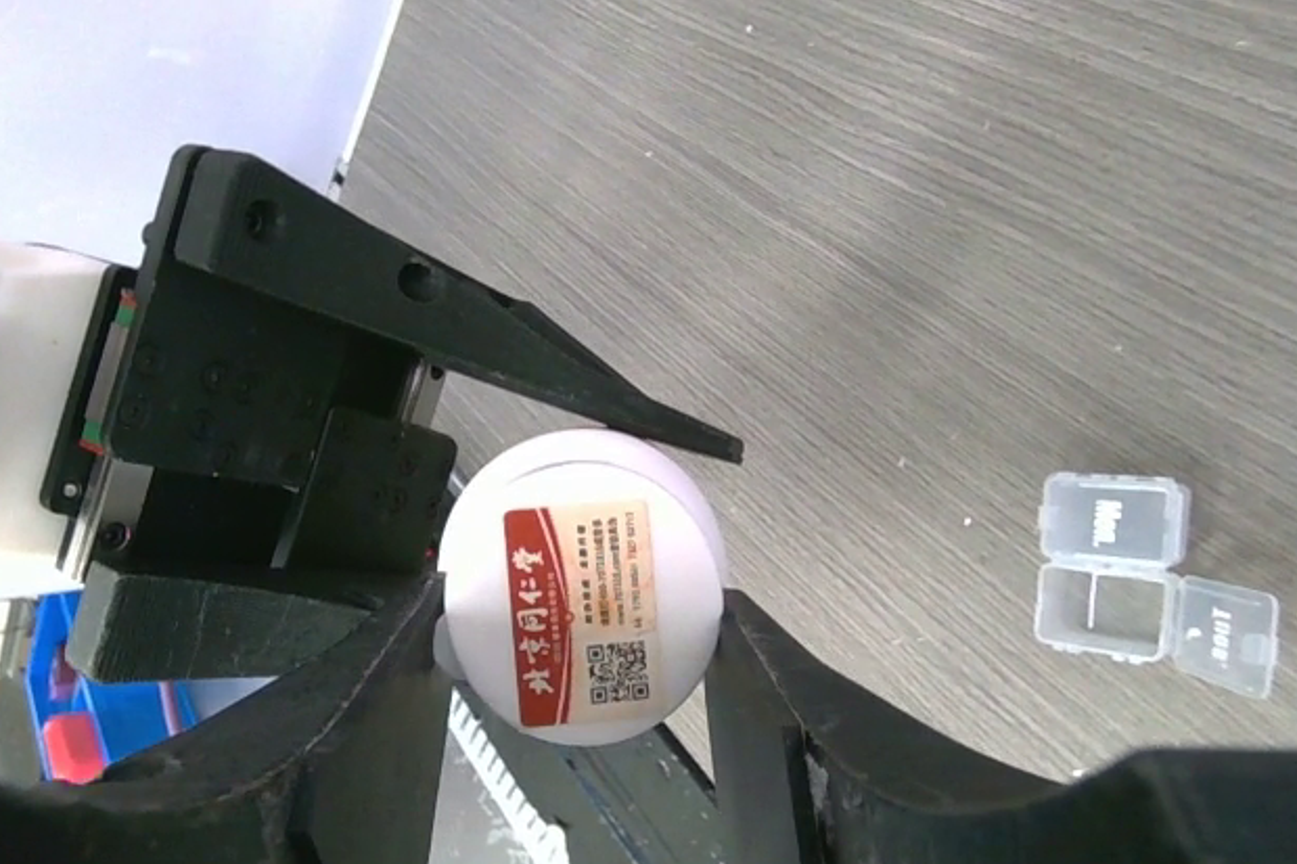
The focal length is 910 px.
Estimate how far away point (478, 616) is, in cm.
12.5
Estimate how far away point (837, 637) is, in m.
0.38
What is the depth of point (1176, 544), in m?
0.27
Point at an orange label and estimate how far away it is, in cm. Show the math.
Location: (578, 547)
Endpoints: (576, 507), (592, 719)
Span in pixels = √((592 - 576)² + (719 - 507)²) = 213 px
Real span ≈ 2.9 cm
Distance from the camera = focal length · real span / span in pixels = 910 · 2.9 / 213 = 12.4 cm
